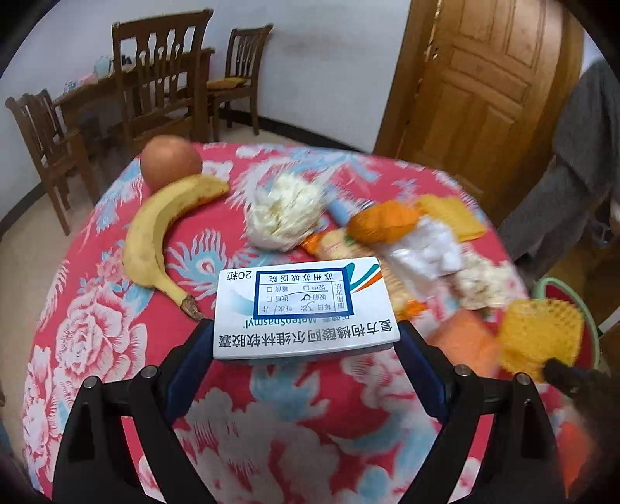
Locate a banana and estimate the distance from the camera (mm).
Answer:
[159,240], 170 mm

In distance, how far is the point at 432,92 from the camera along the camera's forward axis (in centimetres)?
105.8

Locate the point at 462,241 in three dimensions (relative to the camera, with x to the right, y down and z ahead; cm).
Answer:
(19.3, -2.0, 25.4)

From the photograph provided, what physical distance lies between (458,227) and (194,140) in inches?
46.37

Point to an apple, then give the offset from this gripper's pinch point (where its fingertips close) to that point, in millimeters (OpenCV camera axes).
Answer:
(169,163), offset (-143, -132, 73)

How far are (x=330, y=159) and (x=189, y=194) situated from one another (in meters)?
0.217

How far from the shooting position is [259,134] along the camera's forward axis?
1.673 metres

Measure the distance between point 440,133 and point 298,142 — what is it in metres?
1.003

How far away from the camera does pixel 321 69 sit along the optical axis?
1165 mm

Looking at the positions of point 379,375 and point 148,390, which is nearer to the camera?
point 148,390

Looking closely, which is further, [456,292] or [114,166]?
[114,166]

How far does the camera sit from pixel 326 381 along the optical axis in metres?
0.139

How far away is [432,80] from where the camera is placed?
100.4cm

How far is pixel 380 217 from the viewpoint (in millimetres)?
174

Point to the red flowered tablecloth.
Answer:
[96,329]

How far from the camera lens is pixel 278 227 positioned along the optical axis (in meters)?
0.181

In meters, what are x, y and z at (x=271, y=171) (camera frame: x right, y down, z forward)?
(-0.048, -0.111, 0.293)

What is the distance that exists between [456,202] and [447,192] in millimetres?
59

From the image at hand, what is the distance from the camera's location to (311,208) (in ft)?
0.611
